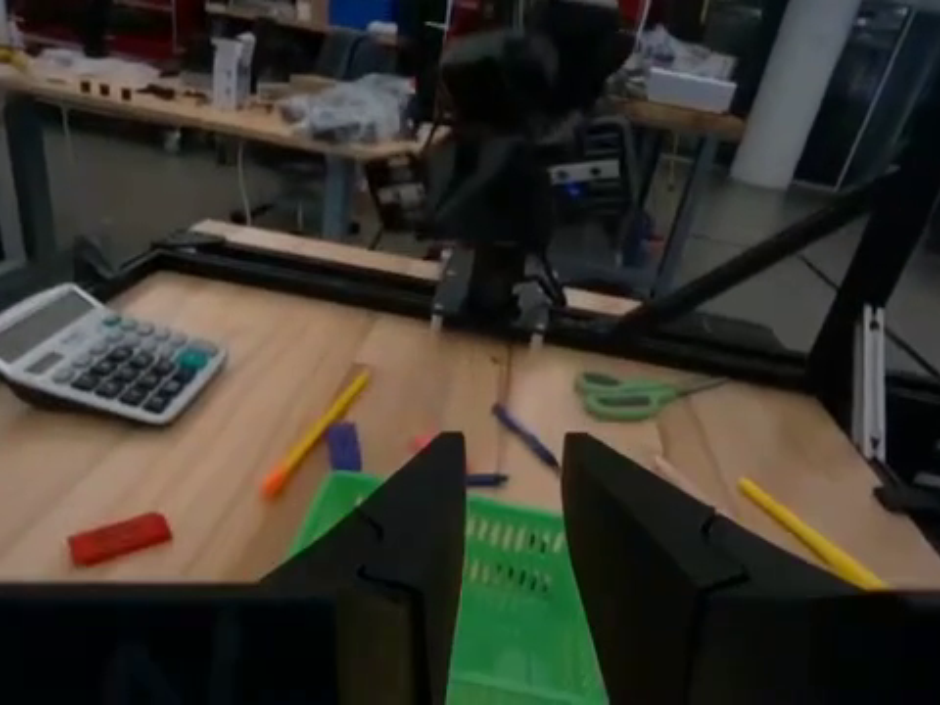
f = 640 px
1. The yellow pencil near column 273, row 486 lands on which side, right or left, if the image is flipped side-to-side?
Right.
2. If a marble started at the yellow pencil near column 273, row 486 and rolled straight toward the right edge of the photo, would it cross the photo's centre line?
Yes.
